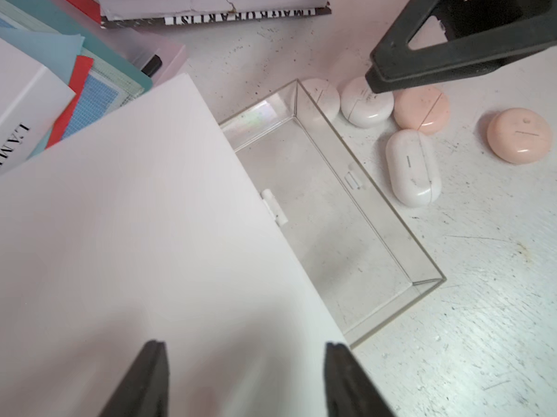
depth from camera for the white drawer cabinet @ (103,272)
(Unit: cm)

approximately 13.1 cm

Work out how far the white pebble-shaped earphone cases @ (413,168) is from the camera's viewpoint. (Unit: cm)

approximately 27.2 cm

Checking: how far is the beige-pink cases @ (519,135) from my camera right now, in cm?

approximately 27.9 cm

